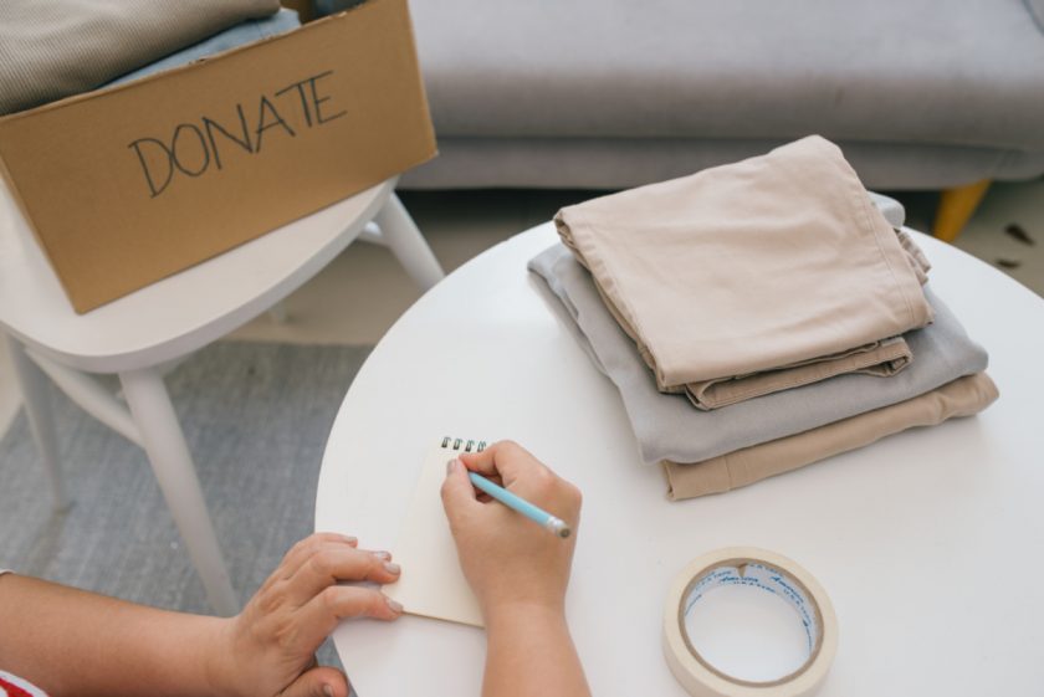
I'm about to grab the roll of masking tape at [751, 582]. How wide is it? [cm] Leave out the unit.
9.5
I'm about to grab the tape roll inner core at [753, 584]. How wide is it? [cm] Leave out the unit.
8.0
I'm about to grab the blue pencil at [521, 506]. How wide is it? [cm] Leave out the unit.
0.7
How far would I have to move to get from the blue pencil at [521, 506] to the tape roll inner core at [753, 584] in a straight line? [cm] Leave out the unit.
14.0
